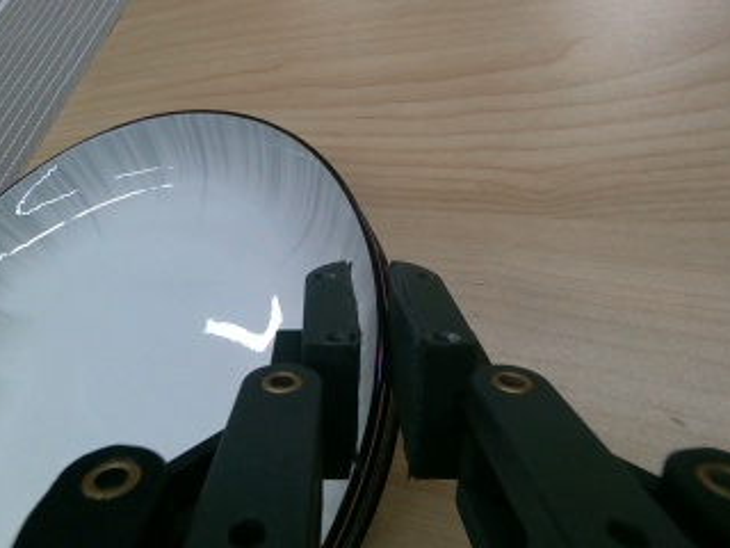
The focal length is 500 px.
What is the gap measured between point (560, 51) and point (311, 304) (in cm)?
17.0

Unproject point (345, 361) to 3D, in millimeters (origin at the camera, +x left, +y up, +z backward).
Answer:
(3, -13, -75)

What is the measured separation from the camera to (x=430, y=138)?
196mm

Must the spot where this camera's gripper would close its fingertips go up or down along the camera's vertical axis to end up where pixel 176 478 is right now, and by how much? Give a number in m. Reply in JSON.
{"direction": "down", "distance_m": 0.019}

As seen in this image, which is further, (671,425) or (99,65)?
(99,65)

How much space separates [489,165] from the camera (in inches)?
7.19

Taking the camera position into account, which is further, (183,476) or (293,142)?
(293,142)

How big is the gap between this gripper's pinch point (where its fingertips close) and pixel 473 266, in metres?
0.06

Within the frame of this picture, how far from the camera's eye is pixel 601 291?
0.494ft

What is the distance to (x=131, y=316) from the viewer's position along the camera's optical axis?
0.17 m

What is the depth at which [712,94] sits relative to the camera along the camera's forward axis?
0.17m

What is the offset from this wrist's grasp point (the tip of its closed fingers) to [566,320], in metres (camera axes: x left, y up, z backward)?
(-0.058, -0.007, -0.036)

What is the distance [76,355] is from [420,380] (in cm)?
14.5

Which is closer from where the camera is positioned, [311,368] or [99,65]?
[311,368]

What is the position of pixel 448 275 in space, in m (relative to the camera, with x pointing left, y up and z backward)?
(-0.027, 0.000, -0.166)

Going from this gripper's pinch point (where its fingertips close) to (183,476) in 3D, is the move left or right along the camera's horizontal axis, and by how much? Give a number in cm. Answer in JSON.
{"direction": "left", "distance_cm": 2.3}

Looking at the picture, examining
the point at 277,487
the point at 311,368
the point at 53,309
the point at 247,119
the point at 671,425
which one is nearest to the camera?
the point at 277,487

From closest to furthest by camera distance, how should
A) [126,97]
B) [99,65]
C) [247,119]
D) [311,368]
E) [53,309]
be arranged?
[311,368] < [247,119] < [53,309] < [126,97] < [99,65]

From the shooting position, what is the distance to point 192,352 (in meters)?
0.16

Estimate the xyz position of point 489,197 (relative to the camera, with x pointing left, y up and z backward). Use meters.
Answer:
(-0.043, 0.027, -0.176)

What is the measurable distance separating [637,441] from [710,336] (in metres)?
0.04

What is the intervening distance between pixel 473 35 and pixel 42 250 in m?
0.20

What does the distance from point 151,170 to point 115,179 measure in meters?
0.01

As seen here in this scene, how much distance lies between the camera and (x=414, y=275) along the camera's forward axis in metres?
0.10

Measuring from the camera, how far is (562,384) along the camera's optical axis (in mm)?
141

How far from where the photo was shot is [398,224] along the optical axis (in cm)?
18.0

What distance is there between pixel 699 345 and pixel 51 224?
21.3cm
